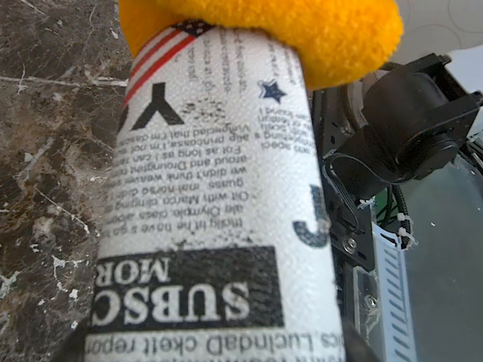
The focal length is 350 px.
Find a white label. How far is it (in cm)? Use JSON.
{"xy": [214, 346], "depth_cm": 7.0}
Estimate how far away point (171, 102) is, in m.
0.095
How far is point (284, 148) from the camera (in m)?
0.091
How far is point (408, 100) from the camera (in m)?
0.299
